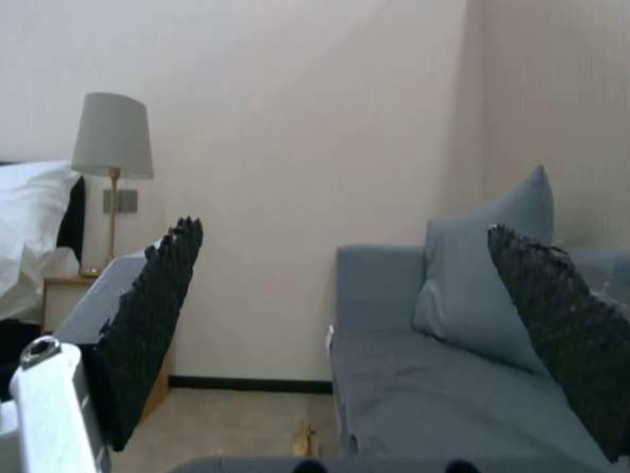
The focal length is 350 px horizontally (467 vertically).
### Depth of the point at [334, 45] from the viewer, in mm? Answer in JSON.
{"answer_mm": 1777}

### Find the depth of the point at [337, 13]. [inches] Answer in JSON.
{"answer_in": 69.9}

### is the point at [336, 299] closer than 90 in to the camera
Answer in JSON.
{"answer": true}

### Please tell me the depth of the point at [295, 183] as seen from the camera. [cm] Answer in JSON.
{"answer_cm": 177.7}

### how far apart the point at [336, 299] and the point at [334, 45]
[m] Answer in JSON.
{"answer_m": 0.976}

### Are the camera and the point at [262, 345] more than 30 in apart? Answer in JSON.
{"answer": true}

